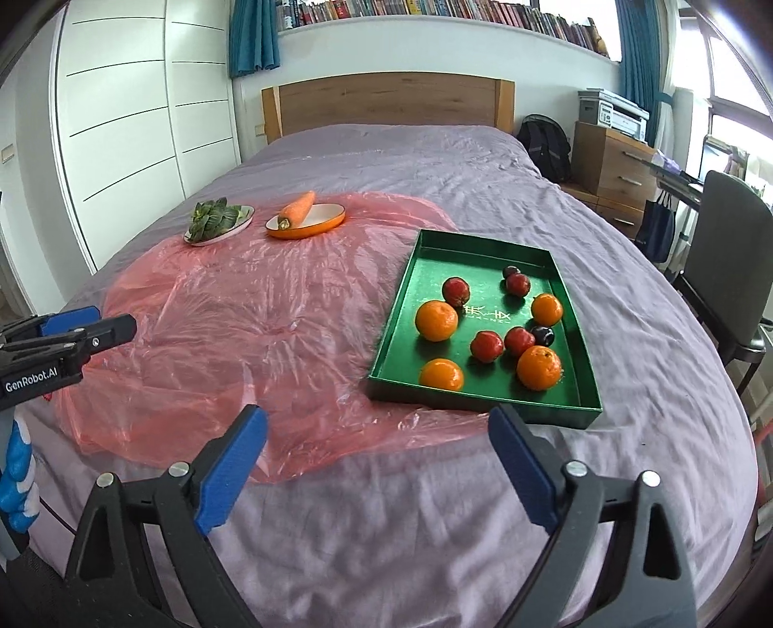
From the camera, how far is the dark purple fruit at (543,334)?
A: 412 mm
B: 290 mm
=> B
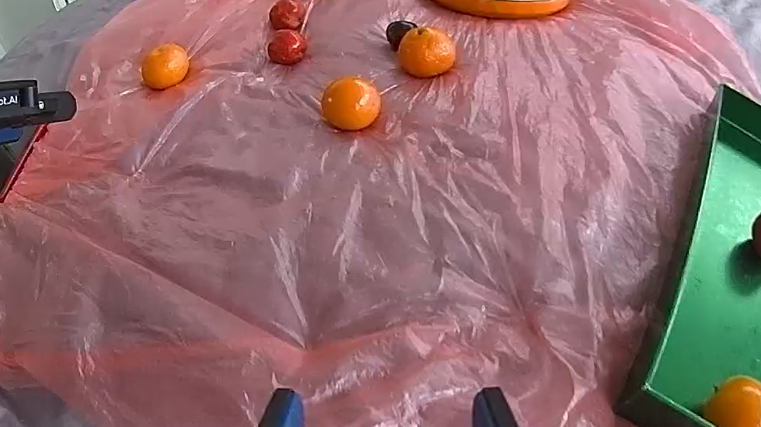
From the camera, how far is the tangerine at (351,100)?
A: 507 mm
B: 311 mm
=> B
